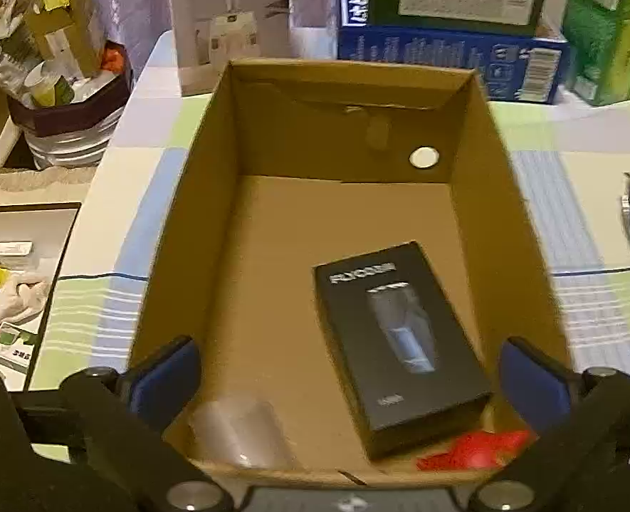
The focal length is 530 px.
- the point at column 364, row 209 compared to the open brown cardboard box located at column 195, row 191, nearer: The open brown cardboard box located at column 195, row 191
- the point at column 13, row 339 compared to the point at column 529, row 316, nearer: The point at column 529, row 316
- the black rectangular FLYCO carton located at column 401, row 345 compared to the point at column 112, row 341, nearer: The black rectangular FLYCO carton located at column 401, row 345
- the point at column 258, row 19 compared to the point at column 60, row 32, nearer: The point at column 258, row 19
